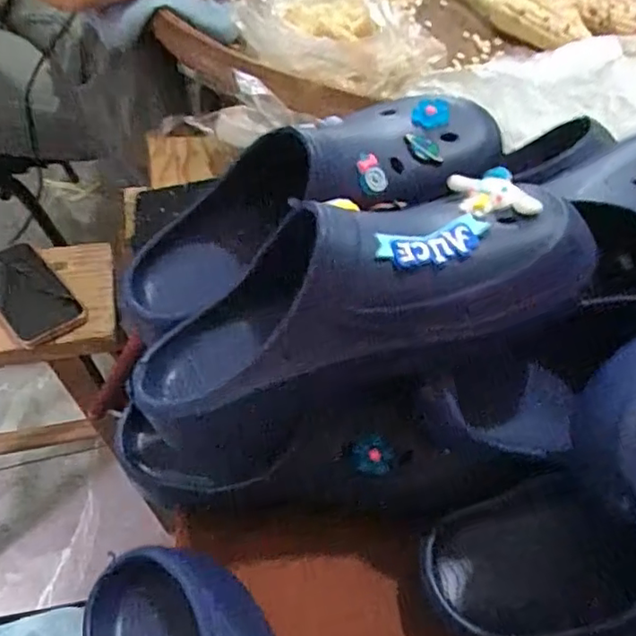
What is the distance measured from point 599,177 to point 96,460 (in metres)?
1.021

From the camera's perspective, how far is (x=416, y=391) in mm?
341

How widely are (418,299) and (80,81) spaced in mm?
844

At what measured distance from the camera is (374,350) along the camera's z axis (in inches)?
12.26

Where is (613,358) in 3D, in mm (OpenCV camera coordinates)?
(156, 21, 313)

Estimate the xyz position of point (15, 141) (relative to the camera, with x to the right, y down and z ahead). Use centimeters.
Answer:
(-51.3, -30.1, 100.6)

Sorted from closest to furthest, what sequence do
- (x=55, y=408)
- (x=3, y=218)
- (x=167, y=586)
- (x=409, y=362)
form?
1. (x=409, y=362)
2. (x=167, y=586)
3. (x=55, y=408)
4. (x=3, y=218)

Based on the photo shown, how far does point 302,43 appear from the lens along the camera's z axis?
2.182 feet

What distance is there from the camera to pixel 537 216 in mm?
313

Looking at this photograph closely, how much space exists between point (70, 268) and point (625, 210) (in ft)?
2.110

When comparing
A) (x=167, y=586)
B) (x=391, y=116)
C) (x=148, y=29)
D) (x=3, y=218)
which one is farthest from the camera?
(x=3, y=218)

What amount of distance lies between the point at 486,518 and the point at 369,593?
9.5 centimetres

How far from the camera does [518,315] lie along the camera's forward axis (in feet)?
1.028

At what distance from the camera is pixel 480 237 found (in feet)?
1.015

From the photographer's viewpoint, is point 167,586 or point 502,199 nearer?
point 502,199

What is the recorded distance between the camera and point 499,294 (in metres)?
0.308

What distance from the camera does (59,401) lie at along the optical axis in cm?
122.9

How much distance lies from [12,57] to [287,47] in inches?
22.31

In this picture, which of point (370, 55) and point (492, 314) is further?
point (370, 55)

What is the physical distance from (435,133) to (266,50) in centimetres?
37.1

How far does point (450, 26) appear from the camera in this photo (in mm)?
904

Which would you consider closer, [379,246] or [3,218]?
[379,246]

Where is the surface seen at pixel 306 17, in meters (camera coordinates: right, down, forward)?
(-0.014, -0.387, 0.763)
